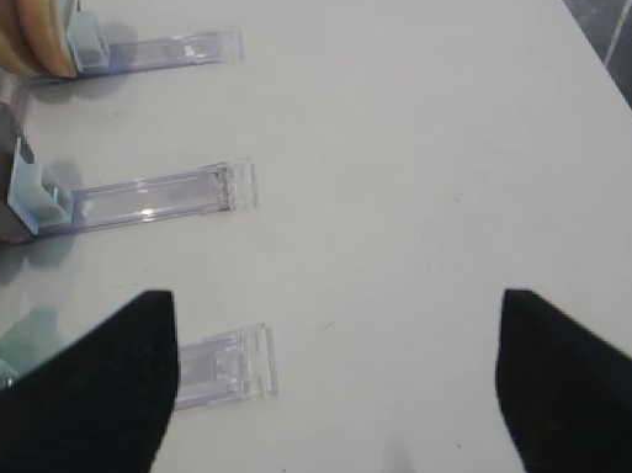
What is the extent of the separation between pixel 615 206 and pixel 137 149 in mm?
322

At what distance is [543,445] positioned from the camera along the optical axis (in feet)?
0.330

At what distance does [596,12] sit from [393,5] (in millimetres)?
1390

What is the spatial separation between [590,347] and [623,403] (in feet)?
0.055

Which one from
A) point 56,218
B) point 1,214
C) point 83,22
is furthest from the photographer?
point 83,22

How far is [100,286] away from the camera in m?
0.369

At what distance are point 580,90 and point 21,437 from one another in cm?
44.2

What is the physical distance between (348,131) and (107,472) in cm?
35.6

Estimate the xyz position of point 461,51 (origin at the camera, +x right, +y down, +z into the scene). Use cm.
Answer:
(11.4, -14.6, 46.3)

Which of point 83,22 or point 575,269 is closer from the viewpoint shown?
point 575,269

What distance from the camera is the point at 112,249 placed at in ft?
1.260

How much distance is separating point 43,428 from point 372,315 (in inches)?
11.03

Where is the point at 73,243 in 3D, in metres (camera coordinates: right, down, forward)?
(-0.153, 0.004, 0.389)

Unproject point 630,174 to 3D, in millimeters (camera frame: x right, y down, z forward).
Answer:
(205, -41, 385)

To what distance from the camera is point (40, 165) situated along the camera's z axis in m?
0.373

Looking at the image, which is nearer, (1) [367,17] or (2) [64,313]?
(2) [64,313]

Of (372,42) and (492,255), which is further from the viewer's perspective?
(372,42)

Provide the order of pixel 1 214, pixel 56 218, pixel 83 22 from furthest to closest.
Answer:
pixel 83 22
pixel 56 218
pixel 1 214

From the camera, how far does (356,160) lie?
0.411 m

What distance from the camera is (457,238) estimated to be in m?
0.370

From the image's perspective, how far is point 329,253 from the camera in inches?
14.61

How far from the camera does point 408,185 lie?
0.395 metres

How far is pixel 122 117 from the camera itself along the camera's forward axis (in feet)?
1.474
